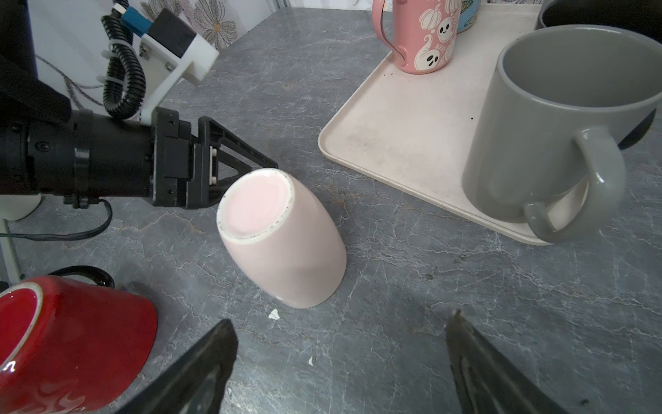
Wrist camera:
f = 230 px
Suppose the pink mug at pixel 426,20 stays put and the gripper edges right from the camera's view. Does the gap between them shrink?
Yes.
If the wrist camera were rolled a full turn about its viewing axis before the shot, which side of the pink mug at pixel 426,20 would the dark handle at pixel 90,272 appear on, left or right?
Left.
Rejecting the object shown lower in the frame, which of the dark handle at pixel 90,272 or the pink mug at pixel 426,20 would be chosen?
The pink mug.
